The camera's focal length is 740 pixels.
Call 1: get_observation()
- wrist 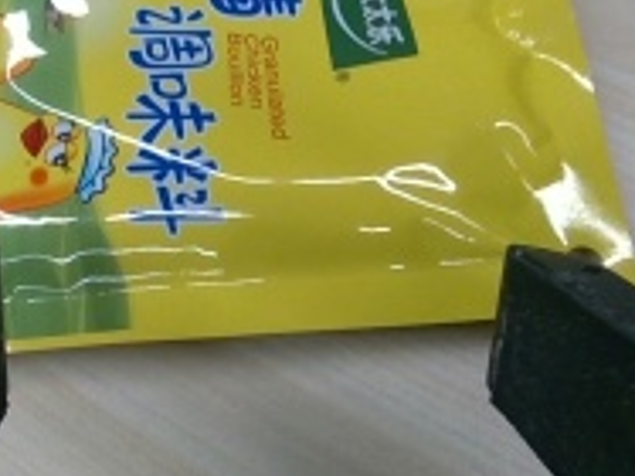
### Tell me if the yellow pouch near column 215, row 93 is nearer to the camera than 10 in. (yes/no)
yes

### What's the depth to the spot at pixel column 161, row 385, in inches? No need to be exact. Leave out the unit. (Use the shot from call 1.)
6

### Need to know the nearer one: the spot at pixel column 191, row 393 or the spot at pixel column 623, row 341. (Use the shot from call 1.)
spot at pixel column 623, row 341

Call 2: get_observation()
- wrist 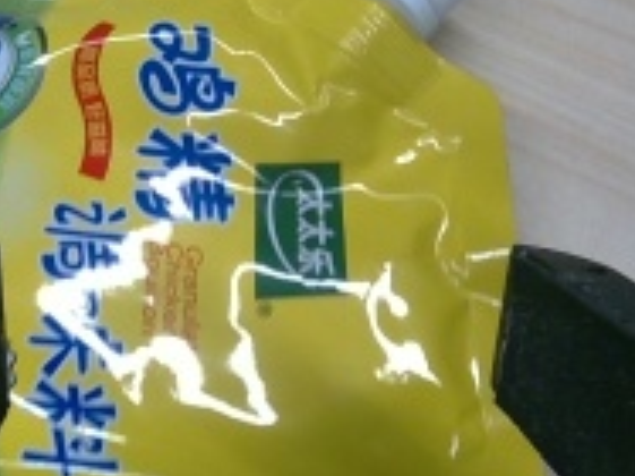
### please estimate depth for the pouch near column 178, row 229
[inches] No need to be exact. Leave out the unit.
6

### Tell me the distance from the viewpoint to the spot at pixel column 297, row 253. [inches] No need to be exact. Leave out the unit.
6

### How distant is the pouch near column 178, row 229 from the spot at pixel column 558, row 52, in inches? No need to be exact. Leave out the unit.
4

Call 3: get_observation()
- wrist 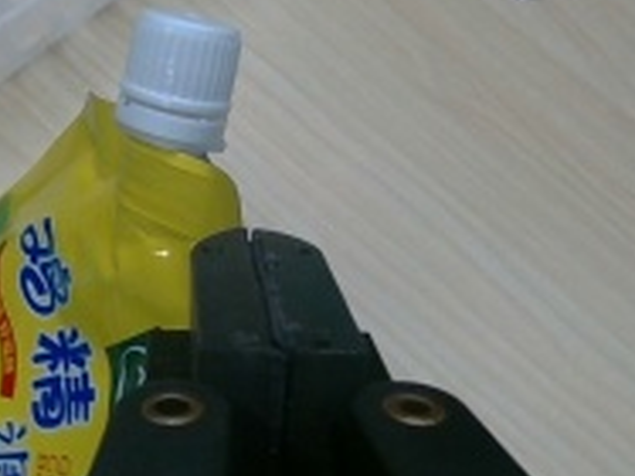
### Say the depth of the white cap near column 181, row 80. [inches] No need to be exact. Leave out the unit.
5

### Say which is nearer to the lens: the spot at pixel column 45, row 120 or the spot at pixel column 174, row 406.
spot at pixel column 174, row 406

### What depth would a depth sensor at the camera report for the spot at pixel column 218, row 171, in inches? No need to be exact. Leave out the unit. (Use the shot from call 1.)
6

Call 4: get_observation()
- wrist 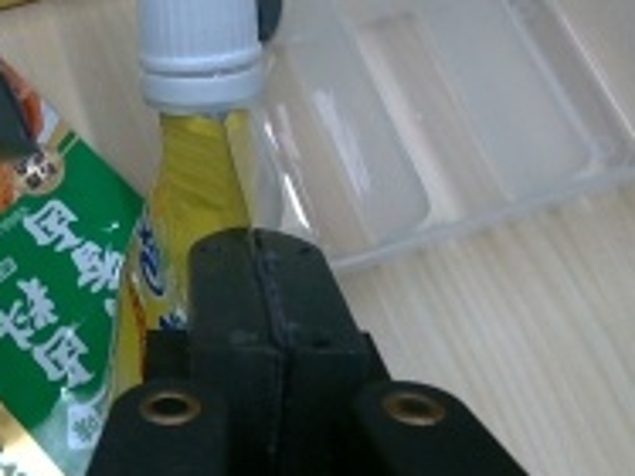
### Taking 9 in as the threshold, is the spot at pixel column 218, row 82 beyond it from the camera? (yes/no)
no

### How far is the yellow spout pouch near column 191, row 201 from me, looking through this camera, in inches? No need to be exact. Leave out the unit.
5

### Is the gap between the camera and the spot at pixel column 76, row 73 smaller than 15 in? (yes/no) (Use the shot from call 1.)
yes

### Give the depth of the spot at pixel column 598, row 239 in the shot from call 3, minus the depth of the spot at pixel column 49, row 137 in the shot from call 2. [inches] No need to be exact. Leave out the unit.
7

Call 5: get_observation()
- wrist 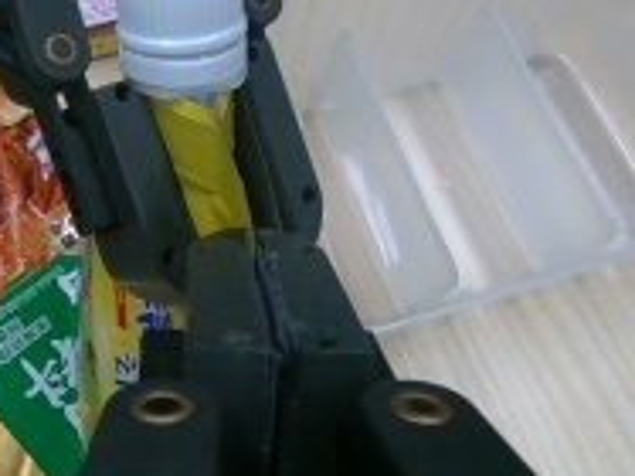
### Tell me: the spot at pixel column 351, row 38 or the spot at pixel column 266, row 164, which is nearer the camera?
spot at pixel column 266, row 164

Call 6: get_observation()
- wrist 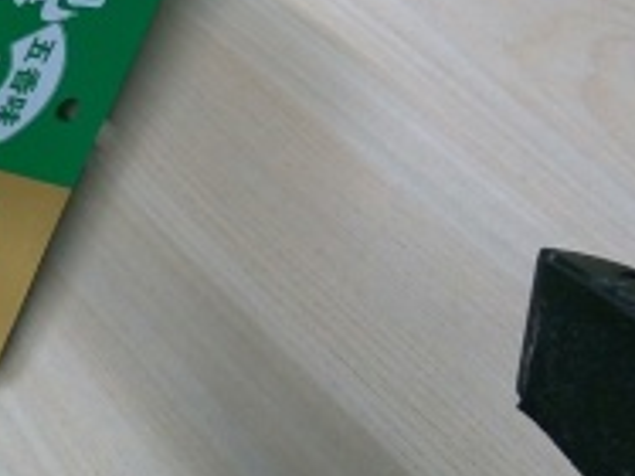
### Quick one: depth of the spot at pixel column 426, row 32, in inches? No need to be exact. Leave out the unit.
9

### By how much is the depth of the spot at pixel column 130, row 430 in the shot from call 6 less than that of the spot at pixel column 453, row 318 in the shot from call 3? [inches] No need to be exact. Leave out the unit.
5

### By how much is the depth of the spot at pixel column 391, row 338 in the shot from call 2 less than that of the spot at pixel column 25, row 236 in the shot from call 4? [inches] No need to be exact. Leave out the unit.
6

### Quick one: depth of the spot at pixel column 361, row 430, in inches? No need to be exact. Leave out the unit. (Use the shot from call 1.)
6

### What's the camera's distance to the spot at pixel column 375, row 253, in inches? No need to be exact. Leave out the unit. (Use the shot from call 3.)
13

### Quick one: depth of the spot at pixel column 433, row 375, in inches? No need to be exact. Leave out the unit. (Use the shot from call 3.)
12

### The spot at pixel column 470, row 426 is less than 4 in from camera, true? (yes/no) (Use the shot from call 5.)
yes

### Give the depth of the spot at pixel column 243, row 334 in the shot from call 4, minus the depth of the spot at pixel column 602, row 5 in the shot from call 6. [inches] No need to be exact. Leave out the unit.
-5

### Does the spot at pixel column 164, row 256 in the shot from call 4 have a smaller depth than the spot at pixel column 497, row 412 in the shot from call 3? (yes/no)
yes

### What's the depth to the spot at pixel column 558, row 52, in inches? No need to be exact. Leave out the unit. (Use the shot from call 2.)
7

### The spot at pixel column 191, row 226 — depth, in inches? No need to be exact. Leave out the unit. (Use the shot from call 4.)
5

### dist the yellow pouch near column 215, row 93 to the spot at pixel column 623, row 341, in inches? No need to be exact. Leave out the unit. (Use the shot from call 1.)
4

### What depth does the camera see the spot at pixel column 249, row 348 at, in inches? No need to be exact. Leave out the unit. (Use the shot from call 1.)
6

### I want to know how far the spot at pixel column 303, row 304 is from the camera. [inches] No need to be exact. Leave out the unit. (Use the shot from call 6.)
7

